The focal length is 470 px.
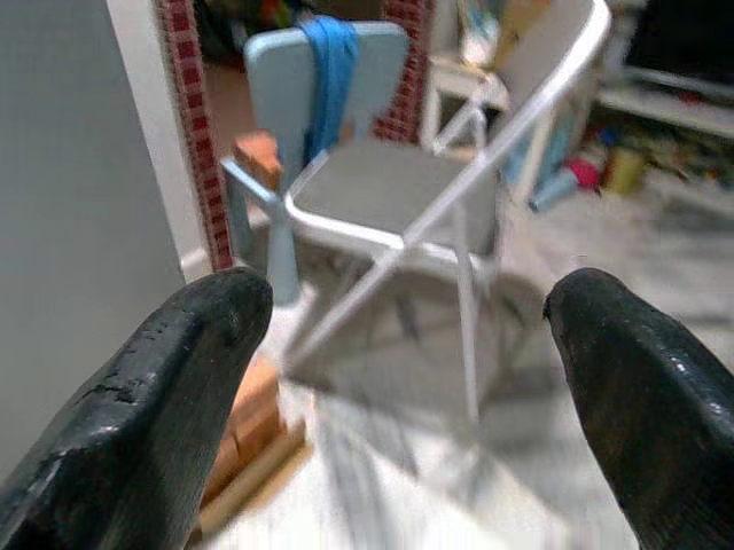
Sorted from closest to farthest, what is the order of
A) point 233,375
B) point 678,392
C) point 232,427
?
point 678,392 < point 233,375 < point 232,427

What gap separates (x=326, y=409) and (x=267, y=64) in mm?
646

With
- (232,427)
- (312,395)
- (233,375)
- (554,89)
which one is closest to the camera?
(233,375)

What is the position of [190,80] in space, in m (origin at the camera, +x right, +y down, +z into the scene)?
(-0.349, -0.378, 0.925)

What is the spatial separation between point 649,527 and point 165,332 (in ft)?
0.27

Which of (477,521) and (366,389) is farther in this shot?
(366,389)

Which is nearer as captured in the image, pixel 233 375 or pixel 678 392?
pixel 678 392

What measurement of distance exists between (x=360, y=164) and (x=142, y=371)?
862 millimetres

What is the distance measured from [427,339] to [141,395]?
41.15 inches

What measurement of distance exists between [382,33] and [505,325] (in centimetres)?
70.9

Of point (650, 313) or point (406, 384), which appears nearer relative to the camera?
point (650, 313)

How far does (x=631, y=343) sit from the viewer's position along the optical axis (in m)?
0.07

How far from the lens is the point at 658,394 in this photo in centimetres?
6.6

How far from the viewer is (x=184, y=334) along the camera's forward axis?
2.73 inches

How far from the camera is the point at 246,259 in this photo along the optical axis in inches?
50.51

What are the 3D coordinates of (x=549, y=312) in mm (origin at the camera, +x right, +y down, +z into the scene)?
(44, 10, 111)

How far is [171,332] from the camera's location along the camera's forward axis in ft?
0.23

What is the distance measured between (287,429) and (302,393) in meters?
0.11

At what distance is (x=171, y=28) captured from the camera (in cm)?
85.5

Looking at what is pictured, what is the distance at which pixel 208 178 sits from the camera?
1045mm

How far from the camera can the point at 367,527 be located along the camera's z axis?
2.488ft

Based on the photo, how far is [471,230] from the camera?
28.89 inches

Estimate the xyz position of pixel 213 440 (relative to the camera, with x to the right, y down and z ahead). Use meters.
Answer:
(-0.026, 0.030, 0.081)
